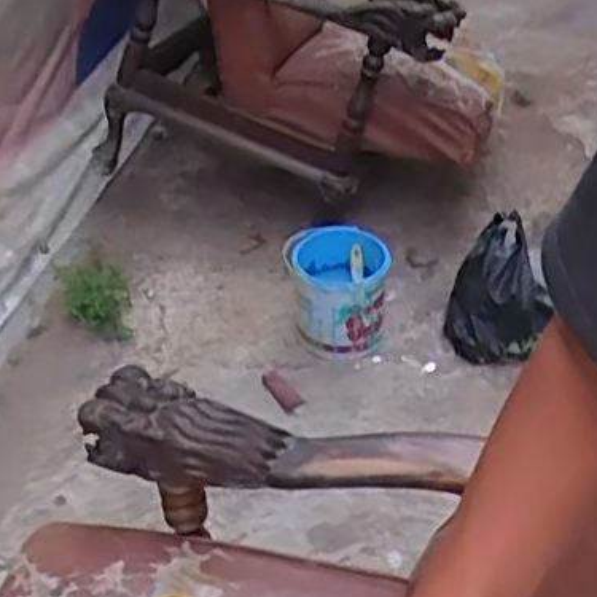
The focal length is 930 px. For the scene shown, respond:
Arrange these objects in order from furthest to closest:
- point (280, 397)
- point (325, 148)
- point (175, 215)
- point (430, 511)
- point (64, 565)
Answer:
1. point (175, 215)
2. point (325, 148)
3. point (280, 397)
4. point (430, 511)
5. point (64, 565)

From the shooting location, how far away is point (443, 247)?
215.5 cm

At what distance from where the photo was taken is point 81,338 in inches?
75.24

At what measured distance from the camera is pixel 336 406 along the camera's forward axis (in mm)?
1794

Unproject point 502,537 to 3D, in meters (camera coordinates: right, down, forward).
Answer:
(0.096, 0.112, 0.438)

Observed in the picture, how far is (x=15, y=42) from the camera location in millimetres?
2112

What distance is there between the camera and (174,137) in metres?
2.550

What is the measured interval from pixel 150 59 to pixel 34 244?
19.22 inches

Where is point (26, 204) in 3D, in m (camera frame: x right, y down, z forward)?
(-0.602, -0.208, 2.093)

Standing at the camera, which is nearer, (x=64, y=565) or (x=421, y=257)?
(x=64, y=565)

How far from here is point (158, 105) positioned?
6.955 feet

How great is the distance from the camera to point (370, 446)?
99.7 cm

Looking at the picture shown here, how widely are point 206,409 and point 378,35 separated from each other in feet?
3.757

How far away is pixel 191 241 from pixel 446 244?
59.7 centimetres

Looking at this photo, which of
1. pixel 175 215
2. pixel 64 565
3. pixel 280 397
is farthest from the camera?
pixel 175 215

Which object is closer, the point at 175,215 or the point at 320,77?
the point at 320,77

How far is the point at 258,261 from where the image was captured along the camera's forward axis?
2177 millimetres

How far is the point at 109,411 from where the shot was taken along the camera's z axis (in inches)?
38.60

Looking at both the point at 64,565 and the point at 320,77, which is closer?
the point at 64,565

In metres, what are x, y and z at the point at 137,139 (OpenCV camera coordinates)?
(-0.417, -0.413, 2.439)

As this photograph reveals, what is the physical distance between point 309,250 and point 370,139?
9.99 inches

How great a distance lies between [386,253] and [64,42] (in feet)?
3.264

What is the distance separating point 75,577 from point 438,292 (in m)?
1.240
